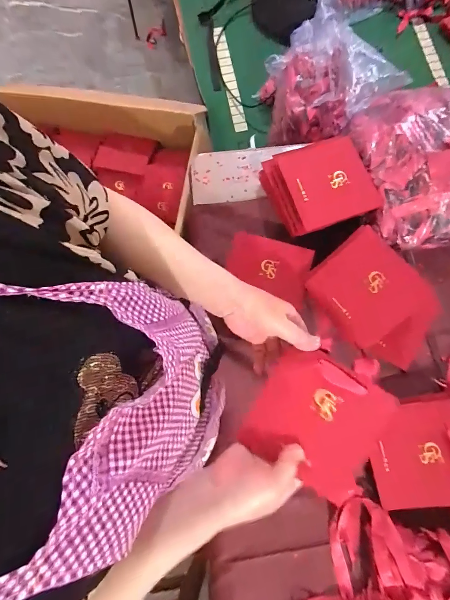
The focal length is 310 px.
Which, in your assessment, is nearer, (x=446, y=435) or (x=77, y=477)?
(x=77, y=477)

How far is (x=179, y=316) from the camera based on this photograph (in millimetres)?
333

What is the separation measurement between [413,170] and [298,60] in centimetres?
40.0

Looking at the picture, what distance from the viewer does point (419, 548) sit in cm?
47.0

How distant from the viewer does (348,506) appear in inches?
19.90

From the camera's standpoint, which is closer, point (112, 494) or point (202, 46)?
point (112, 494)

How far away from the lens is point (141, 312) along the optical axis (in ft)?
0.906

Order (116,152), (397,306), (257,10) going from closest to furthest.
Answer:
(397,306)
(116,152)
(257,10)

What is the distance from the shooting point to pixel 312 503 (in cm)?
51.3

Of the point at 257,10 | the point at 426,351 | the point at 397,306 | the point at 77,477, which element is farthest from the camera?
the point at 257,10

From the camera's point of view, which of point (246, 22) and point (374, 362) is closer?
point (374, 362)

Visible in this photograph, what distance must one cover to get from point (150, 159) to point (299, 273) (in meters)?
0.623

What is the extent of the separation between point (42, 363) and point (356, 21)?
1263 millimetres

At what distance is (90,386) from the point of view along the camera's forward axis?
236mm

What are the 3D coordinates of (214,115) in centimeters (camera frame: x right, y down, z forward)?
(-3.2, -59.4, 95.2)

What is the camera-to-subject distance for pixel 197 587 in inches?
35.83

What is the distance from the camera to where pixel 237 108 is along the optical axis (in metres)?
0.923

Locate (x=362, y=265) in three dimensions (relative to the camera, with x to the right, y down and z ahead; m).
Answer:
(0.220, -0.058, 0.481)

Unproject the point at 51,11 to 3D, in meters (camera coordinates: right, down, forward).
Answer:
(-1.002, -1.680, 1.740)

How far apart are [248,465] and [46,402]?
0.815ft

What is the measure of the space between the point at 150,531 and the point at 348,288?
39.6cm

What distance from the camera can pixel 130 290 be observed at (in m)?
0.274

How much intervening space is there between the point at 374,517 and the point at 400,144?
1.931ft
